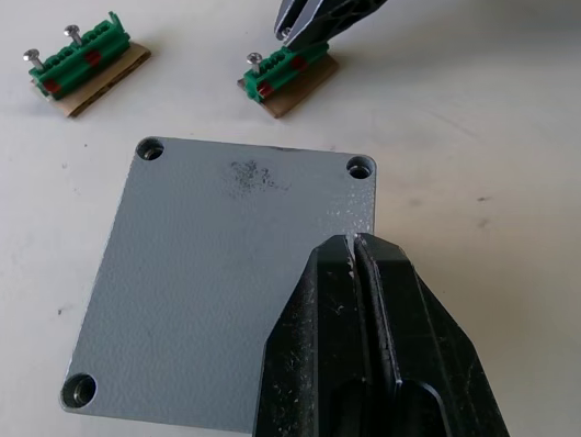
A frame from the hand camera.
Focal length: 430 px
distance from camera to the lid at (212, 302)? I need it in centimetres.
Roughly 10.3 centimetres from the viewpoint.
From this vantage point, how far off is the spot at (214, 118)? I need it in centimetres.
Its depth is about 20.4 centimetres.
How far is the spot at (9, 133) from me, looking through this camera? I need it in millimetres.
Close to 203 millimetres.
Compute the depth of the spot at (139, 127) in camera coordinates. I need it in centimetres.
I'd say 20.3 centimetres.
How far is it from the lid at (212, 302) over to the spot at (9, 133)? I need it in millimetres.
It comes to 162 millimetres.
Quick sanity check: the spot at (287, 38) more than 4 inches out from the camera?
Yep.
